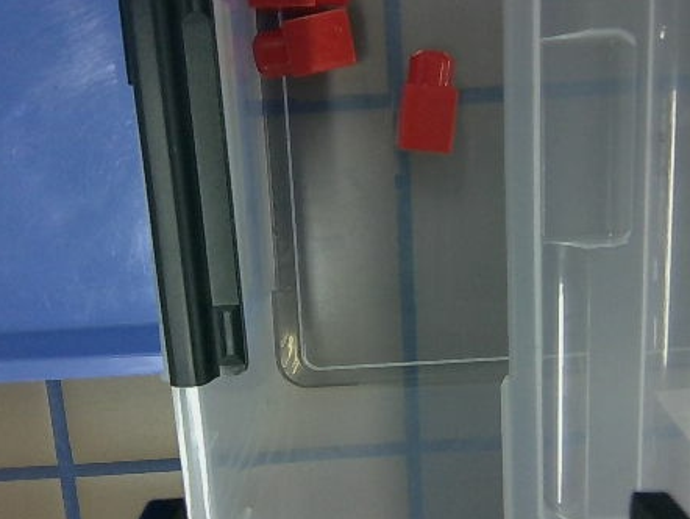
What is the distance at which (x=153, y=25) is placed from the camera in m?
0.266

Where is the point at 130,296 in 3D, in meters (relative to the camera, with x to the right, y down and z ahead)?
(-0.139, 0.024, 0.469)

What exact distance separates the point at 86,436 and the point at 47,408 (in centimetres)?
3.2

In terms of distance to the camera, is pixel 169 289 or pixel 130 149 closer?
pixel 169 289

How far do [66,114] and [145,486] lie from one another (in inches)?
10.05

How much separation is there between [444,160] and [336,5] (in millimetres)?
115

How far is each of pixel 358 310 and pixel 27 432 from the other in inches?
9.43

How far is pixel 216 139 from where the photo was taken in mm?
283

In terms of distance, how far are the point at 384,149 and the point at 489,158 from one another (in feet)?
0.218

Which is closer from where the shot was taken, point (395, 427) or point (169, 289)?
point (169, 289)

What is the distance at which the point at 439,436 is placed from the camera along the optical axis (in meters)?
0.496

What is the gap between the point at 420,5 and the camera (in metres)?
0.433

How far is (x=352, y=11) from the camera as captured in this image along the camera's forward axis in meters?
0.433

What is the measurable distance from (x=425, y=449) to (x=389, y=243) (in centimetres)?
14.6

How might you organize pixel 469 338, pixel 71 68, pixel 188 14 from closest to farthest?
1. pixel 188 14
2. pixel 71 68
3. pixel 469 338

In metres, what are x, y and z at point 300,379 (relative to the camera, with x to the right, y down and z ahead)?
(-0.030, 0.080, 0.485)

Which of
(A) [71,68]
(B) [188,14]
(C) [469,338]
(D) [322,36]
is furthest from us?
(C) [469,338]

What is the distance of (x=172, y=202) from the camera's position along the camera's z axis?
28.0 centimetres

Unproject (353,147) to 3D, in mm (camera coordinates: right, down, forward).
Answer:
(5, -70, 452)

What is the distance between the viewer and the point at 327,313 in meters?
0.476

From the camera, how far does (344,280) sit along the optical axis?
47.1 centimetres

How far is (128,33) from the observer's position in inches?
10.55

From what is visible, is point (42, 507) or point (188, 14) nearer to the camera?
point (188, 14)
